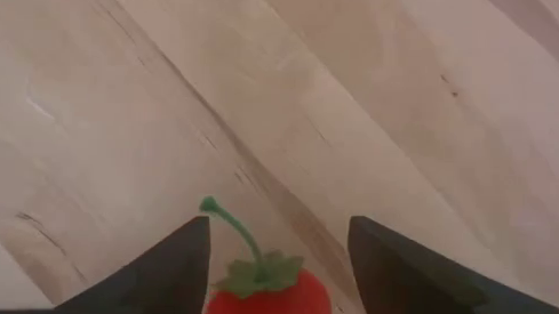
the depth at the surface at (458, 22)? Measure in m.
0.167 metres
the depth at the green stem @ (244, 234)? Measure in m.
0.143 metres
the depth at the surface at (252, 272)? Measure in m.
0.141 metres
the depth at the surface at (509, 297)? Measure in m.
0.065 metres
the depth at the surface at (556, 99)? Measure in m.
0.168 metres
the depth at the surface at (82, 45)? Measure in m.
0.144 metres
